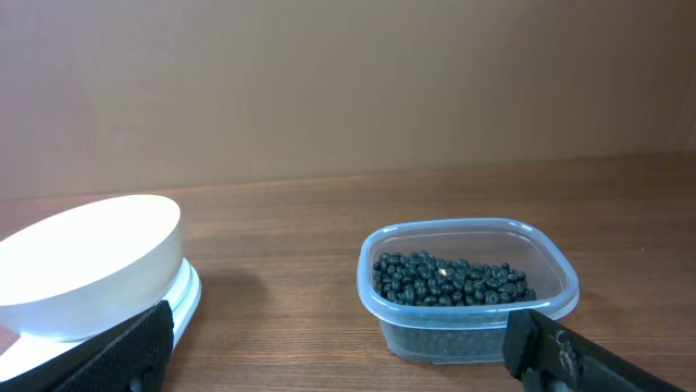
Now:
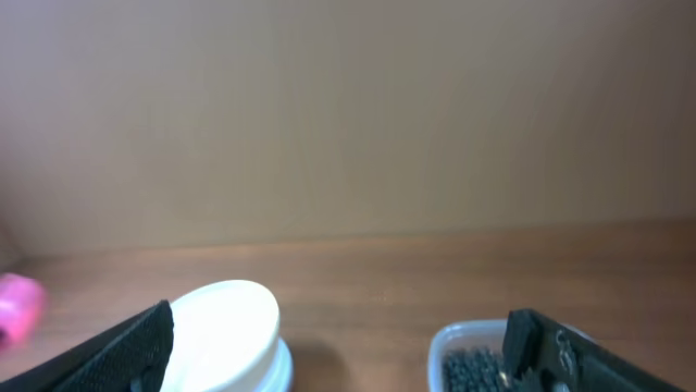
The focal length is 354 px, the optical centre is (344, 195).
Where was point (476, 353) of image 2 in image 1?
[414, 255]
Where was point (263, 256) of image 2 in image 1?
[185, 198]
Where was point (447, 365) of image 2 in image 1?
[380, 265]
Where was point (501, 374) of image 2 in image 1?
[442, 271]
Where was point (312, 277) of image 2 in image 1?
[239, 213]
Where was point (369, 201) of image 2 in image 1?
[305, 137]
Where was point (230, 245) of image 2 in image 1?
[147, 190]
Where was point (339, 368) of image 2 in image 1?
[260, 293]
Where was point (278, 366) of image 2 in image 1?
[183, 287]
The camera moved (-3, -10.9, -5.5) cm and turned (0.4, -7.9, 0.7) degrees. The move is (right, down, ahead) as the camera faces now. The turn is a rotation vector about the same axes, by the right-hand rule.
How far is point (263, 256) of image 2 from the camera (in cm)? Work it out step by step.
Match in image 1: (185, 198)
Lens distortion: small
Corrected for the turn = (185, 198) rotated by (-0.4, 7.9, -0.7) degrees = (241, 202)
Disparity in y = 202 − 256 = -54 px
Pixels from centre = 202 − 195 = 7 px
Depth = (focal length × move down − pixels from centre × move ahead) / disparity = (354 × (-10.9) − 7 × (-5.5)) / (-54) = (-3858.6 − (-38.5)) / (-54) = -3820.1 / (-54) = 70.7 cm
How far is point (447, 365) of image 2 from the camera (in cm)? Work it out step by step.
Match in image 1: (380, 265)
Lens distortion: small
Corrected for the turn = (380, 265) rotated by (-0.4, 7.9, -0.7) degrees = (431, 269)
Disparity in y = 269 − 365 = -96 px
Pixels from centre = 269 − 195 = 74 px
Depth = (focal length × move down − pixels from centre × move ahead) / disparity = (354 × (-10.9) − 74 × (-5.5)) / (-96) = (-3858.6 − (-407)) / (-96) = -3451.6 / (-96) = 36.0 cm
